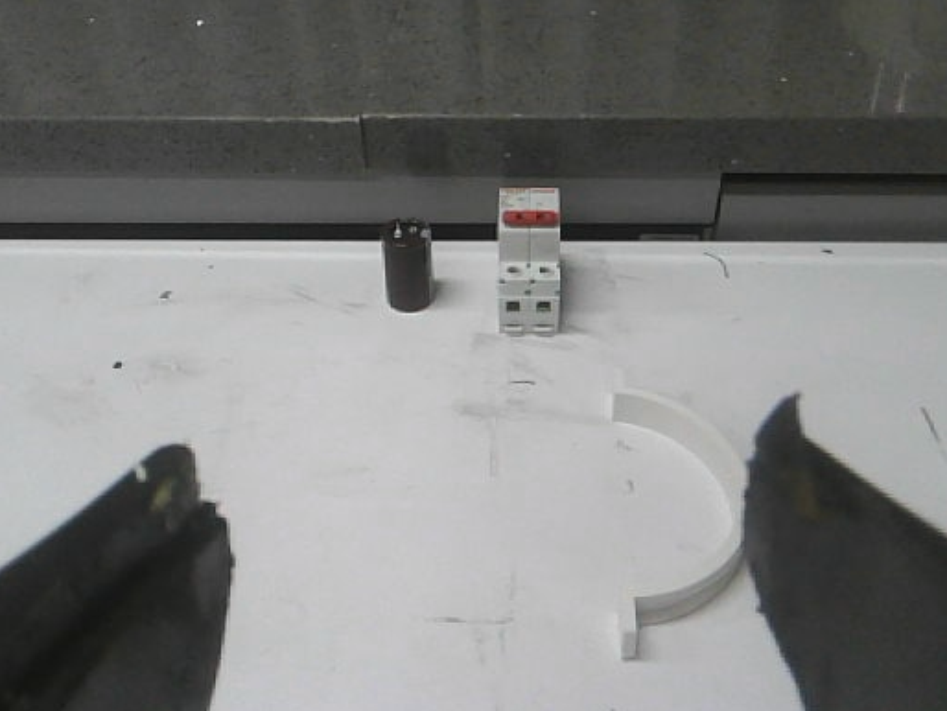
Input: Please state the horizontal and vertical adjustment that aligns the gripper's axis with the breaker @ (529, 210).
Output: 3.3 cm right and 8.5 cm down
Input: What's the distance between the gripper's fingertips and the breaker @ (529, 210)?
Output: 39.9 cm
